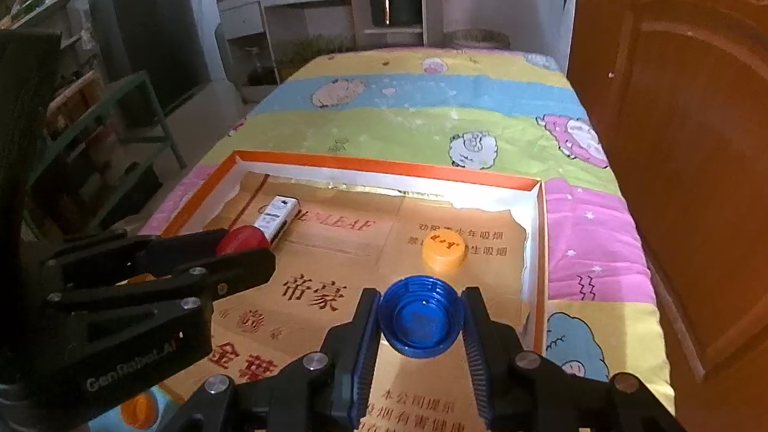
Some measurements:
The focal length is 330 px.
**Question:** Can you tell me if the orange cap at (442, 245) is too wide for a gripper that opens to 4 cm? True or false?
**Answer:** False.

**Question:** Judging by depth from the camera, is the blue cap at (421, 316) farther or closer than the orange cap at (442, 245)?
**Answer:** closer

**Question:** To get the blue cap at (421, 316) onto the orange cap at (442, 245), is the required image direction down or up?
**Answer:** up

